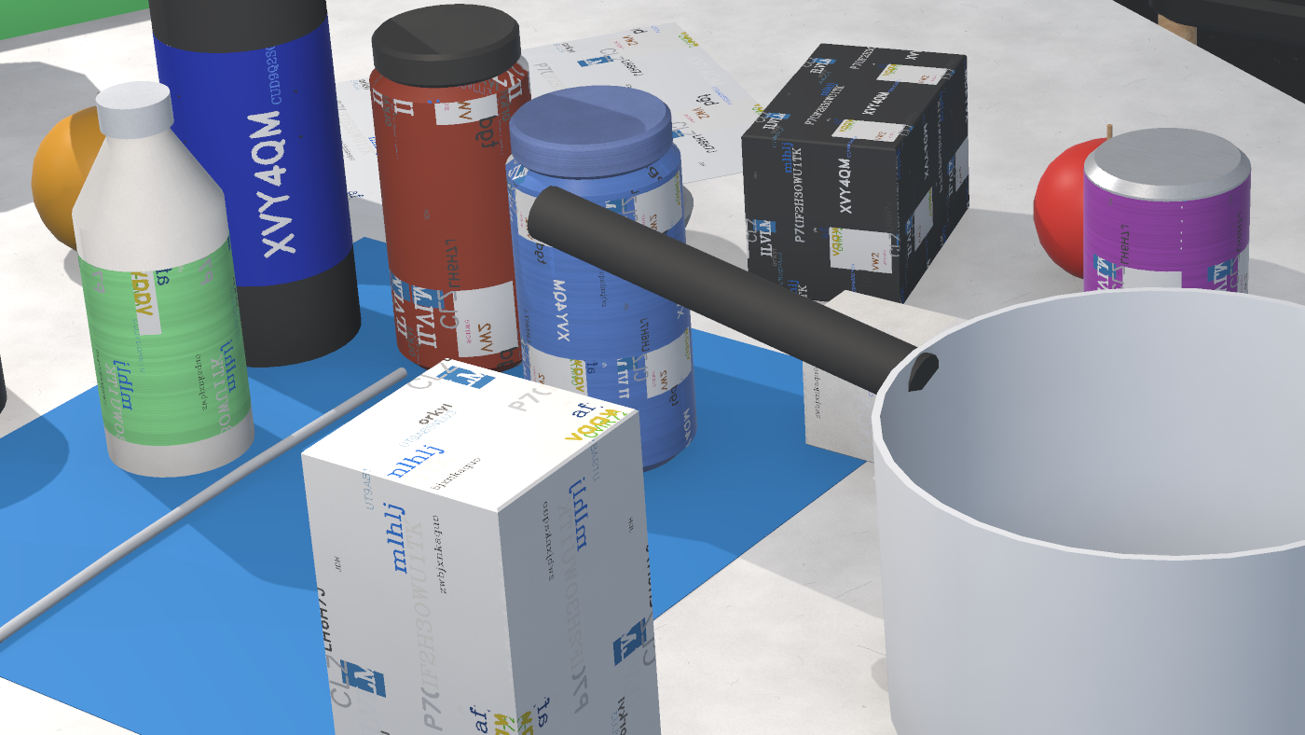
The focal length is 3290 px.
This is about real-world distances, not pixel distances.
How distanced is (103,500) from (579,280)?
22.5cm

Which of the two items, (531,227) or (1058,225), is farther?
(1058,225)

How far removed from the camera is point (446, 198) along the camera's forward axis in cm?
139.8

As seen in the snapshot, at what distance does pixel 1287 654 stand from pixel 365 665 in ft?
1.00

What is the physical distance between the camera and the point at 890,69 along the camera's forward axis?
1.52 metres

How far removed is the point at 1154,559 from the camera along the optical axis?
1047mm

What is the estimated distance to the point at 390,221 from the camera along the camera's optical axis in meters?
1.42

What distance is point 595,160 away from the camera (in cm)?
128.7

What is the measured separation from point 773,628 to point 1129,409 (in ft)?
0.52

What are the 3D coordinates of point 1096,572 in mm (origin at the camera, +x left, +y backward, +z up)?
(-142, -1054, -66)

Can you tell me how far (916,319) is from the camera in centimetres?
133.7

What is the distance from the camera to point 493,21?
4.604ft

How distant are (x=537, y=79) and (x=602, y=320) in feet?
1.50

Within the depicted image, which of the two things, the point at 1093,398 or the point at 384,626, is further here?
the point at 1093,398

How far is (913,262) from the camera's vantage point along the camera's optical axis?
148.8 cm

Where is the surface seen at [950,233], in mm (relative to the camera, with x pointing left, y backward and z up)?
(-140, -1544, 63)

